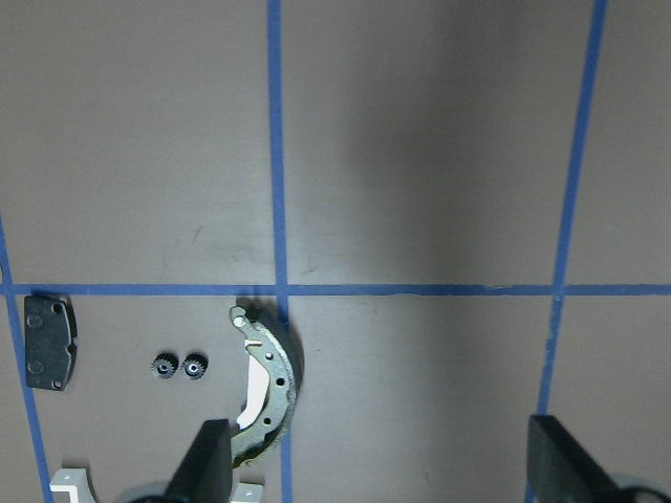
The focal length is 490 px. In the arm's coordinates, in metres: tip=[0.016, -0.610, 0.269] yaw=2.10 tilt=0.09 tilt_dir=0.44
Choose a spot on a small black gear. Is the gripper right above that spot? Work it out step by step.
Small black gear: pixel (164, 366)
Spot straight below the gripper: (357, 258)
Offset right in the image ~ -0.178 m
Offset up in the image ~ -0.099 m
Image right, in the arm's axes = (cos(yaw), sin(yaw)) = (cos(2.10), sin(2.10)) = (-0.505, 0.863)
Image up, in the arm's axes = (-sin(yaw), cos(yaw)) = (-0.863, -0.505)
Move = offset right * image right + offset up * image up = -0.178 * (-0.505, 0.863) + (-0.099) * (-0.863, -0.505) = (0.175, -0.104) m
Goal = tip + move = (0.016, -0.610) + (0.175, -0.104) = (0.191, -0.714) m
Distance to move = sqrt(0.175**2 + (-0.104)**2) = 0.204 m
Lined up (within 0.02 m)? 0.204 >= 0.02, so no
